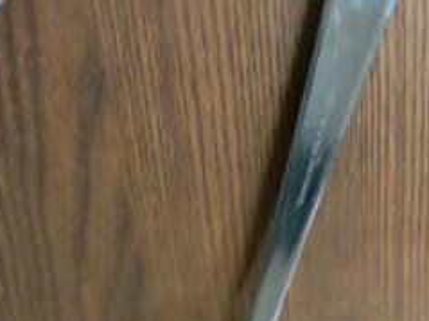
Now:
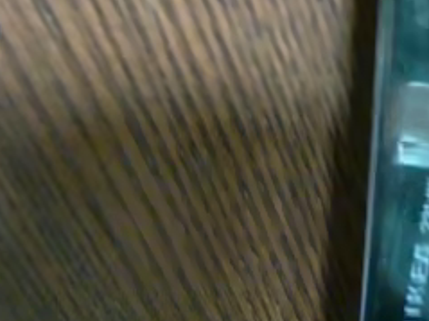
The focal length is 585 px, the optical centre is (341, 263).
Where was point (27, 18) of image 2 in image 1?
out of view
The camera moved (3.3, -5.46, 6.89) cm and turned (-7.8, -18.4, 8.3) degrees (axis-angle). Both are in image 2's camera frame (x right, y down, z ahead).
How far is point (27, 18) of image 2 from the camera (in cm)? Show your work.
In image 1: out of view, so can't triangulate
Depth by eye ≈ 6.1 cm
